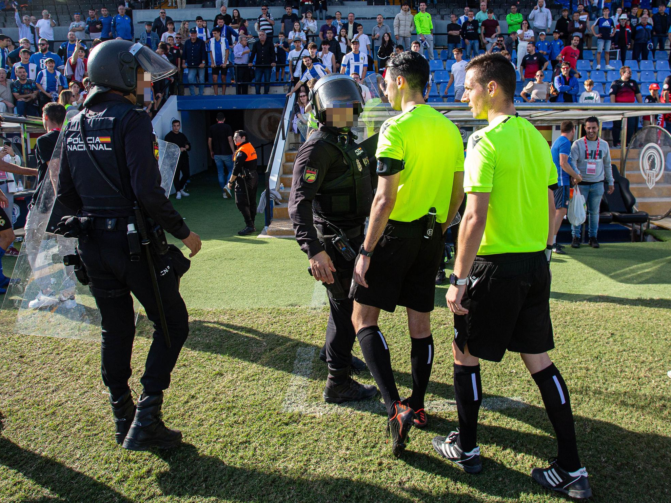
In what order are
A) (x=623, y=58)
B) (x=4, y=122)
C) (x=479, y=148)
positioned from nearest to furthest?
(x=479, y=148) → (x=4, y=122) → (x=623, y=58)

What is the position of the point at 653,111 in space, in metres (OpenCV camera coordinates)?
(4.51, -1.99, 6.96)

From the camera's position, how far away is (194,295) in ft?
17.0

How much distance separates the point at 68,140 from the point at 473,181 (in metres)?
1.97

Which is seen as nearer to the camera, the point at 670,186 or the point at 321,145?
the point at 321,145

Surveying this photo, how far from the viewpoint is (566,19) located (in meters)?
15.0

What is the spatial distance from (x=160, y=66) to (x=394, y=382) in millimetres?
2179

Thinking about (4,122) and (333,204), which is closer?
(333,204)

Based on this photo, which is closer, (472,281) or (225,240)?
(472,281)

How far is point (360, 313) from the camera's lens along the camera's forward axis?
8.84 feet

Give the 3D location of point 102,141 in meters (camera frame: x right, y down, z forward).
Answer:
(-1.12, -0.53, 2.36)

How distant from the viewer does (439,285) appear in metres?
5.41

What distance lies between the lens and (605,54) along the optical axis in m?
15.1

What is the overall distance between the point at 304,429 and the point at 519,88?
12.9m

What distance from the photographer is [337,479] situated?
93.7 inches

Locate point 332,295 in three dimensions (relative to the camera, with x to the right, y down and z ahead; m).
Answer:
(-0.02, 0.25, 2.86)

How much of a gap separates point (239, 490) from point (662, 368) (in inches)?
114

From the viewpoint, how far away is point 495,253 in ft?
7.23

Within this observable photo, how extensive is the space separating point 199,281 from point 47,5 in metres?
20.6

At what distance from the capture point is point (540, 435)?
2.67 meters

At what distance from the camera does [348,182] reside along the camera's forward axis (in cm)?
285

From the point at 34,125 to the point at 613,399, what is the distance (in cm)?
958

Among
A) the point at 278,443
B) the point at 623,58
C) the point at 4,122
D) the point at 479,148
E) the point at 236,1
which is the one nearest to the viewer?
the point at 479,148
